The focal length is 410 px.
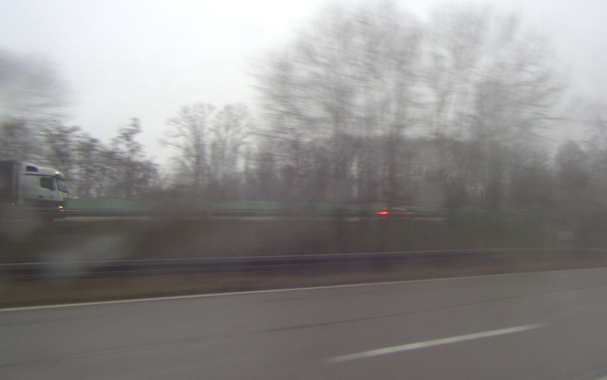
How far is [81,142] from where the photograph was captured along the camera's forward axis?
1919 cm

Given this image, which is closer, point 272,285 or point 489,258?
point 272,285

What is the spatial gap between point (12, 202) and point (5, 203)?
15.9 inches

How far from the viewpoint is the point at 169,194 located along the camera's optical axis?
67.4ft

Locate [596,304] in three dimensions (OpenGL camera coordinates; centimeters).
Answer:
(513, -193, -701)

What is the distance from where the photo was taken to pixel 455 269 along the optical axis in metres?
10.7

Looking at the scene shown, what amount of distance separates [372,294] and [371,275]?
1.85m

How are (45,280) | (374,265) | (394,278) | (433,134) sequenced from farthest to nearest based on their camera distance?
(433,134), (374,265), (394,278), (45,280)

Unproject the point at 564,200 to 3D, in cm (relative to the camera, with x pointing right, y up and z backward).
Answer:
(1483, -58, -2309)

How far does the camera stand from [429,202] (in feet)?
69.8

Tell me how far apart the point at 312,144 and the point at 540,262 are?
9974 millimetres

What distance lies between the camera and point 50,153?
62.2 feet

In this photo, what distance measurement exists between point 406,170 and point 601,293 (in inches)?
468

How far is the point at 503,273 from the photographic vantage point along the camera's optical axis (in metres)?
10.8

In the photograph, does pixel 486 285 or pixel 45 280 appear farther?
pixel 486 285

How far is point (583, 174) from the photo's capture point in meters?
27.2

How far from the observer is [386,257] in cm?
1058

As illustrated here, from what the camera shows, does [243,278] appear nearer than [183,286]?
No

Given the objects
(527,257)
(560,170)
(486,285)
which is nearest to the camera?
(486,285)

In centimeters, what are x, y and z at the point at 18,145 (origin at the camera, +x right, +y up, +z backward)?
(-1180, 175, -1716)

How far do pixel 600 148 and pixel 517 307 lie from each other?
1397 inches

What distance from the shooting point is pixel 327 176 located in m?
22.7

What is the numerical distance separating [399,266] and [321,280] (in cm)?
331
